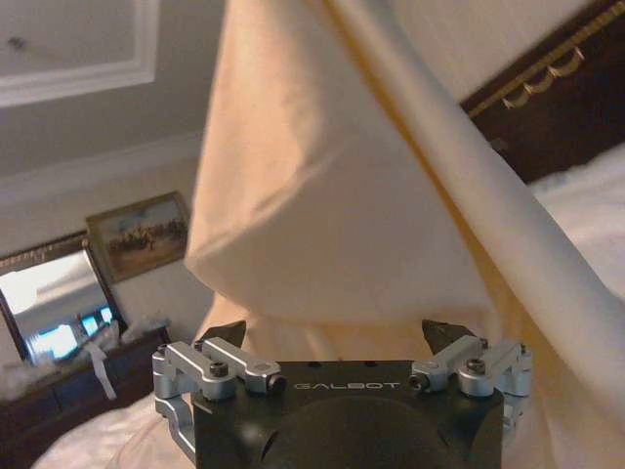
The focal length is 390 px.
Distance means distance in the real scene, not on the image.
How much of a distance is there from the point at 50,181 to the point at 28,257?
0.67 metres

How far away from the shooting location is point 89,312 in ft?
10.06

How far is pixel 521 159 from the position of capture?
69.18 inches

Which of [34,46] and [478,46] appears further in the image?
[34,46]

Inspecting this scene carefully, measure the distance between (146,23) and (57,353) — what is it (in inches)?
90.65

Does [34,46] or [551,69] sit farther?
[34,46]

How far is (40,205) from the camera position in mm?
3146

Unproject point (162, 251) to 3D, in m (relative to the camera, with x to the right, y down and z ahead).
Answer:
(-1.359, 0.105, 3.448)

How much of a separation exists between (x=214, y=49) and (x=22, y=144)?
1.55 metres

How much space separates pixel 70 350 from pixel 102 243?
3.152 feet

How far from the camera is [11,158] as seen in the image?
9.342ft

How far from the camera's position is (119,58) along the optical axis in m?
2.59

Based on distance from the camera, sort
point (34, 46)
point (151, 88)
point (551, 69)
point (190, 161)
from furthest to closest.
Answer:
point (190, 161)
point (151, 88)
point (34, 46)
point (551, 69)

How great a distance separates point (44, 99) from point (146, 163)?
1.18 meters

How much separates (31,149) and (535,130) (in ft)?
10.85

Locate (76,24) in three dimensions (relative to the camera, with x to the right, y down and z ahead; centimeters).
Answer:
(-137.3, -124.5, 220.7)

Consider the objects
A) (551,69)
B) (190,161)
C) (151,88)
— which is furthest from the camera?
(190,161)

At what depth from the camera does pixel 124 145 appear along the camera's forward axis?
3421mm

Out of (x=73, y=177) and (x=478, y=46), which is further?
(x=73, y=177)

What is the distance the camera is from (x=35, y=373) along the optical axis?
2.52 meters

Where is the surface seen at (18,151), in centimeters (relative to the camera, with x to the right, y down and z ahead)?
(-218.2, -64.9, 281.2)

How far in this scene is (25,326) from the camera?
2.87m

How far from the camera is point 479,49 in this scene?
1.78 m
